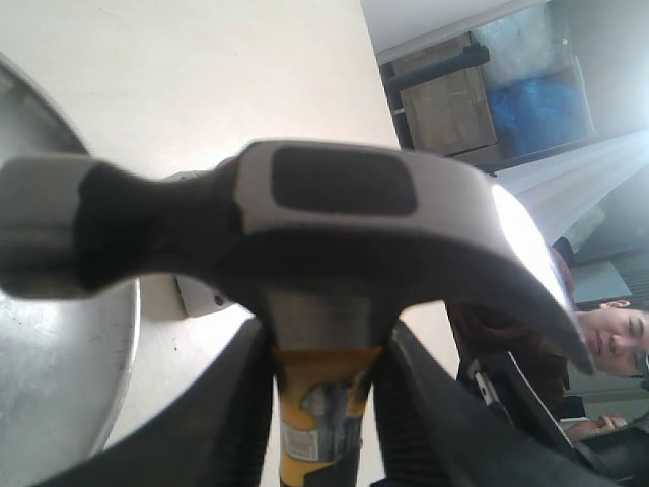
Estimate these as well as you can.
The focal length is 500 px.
1. Compute the norm of the vector from the label seen at (303, 443) to the hammer seen at (303, 229).
About 63 mm
2. Which lies at the greater depth: the hammer seen at (303, 229) or the label seen at (303, 443)?
The label
3. Which of these is closer to the viewer: point (139, 338) or point (574, 202)?
Point (139, 338)
4. Guess how far point (27, 185) is from the lens.
About 74 mm
